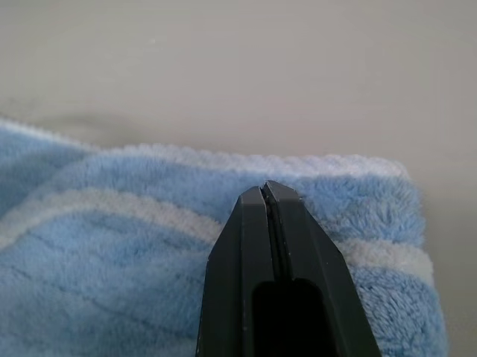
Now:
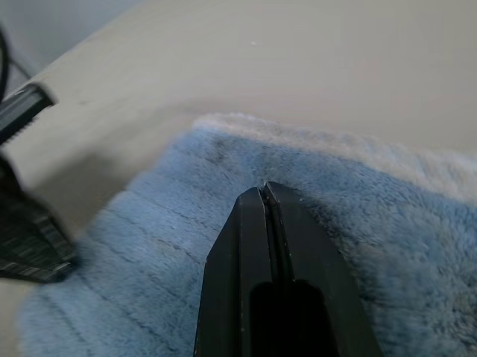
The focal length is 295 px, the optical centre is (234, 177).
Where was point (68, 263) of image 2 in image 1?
out of view
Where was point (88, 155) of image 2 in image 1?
out of view
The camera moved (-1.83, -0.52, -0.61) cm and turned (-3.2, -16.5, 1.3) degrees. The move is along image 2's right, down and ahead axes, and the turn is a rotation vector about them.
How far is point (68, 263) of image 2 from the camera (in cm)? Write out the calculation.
Same point in image 1: out of view, so can't triangulate
Depth by eye ≈ 10.2 cm
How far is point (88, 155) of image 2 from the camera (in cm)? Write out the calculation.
Same point in image 1: out of view, so can't triangulate
Depth by eye ≈ 23.1 cm
